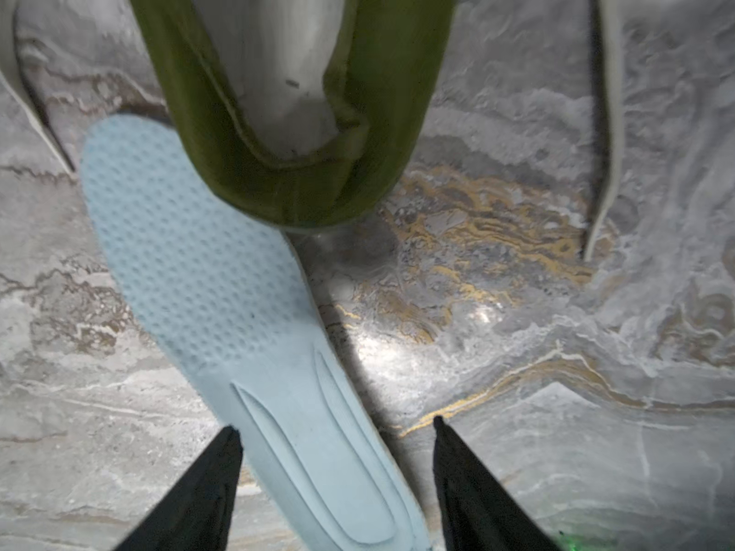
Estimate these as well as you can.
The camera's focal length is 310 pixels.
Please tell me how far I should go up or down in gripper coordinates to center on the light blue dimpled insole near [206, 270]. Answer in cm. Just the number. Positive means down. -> -2.5
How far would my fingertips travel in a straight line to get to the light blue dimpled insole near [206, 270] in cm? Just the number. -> 9.1
